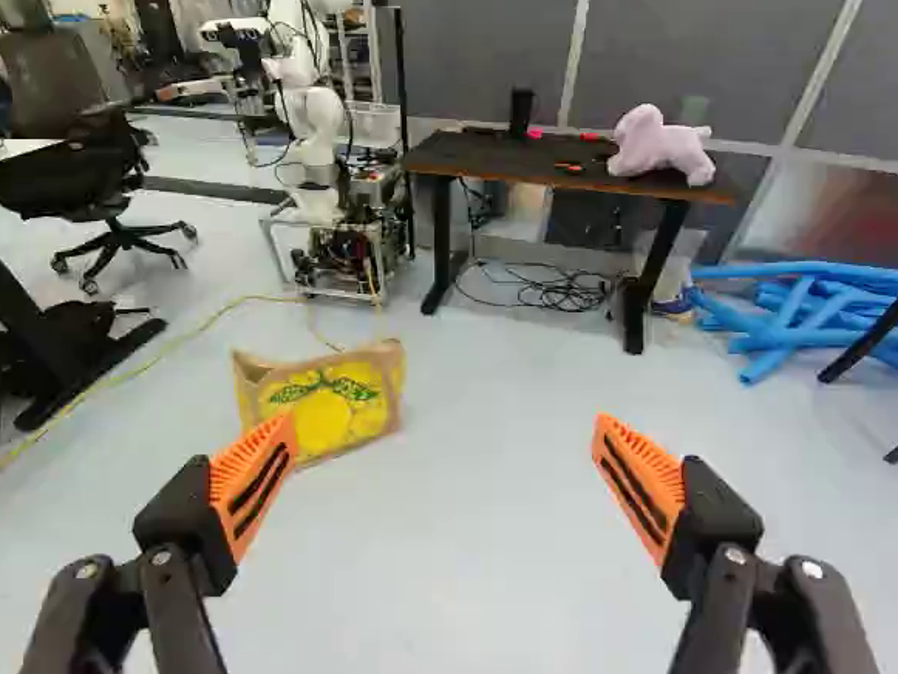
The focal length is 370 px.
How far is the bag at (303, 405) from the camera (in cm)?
98.3
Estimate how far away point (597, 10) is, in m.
1.30
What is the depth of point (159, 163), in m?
3.33
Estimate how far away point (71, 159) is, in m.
1.41
